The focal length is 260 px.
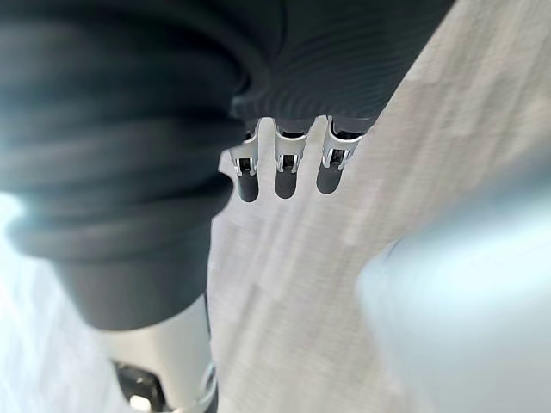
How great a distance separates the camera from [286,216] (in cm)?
69.8

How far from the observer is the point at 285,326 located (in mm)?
693

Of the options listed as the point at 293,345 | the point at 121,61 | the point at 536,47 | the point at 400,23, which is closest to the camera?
the point at 121,61

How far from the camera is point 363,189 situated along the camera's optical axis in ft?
1.952

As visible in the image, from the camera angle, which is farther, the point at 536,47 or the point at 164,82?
the point at 536,47

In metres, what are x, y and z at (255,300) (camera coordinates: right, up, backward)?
(-0.040, -0.241, -0.743)

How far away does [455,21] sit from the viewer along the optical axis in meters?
0.513

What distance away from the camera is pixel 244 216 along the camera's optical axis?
0.771 metres

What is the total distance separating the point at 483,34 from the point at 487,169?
0.865ft

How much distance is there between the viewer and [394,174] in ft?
1.848

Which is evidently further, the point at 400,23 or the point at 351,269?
the point at 351,269

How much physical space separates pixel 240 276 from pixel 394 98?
0.602m

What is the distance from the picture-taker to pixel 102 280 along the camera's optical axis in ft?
0.179

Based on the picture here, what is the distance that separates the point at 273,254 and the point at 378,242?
0.899ft

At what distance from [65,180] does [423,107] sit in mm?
648

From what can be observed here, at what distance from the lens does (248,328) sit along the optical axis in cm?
75.4

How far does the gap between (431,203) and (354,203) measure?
153 mm

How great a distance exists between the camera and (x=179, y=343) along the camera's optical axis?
0.067 meters

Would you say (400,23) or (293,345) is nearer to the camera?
(400,23)

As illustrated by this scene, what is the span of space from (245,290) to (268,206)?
25.5cm

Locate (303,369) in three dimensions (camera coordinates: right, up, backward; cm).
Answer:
(8.8, -39.1, -66.3)

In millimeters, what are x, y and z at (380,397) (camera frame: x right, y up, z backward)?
(245, -397, -566)

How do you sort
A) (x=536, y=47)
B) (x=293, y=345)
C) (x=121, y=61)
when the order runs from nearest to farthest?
(x=121, y=61)
(x=536, y=47)
(x=293, y=345)
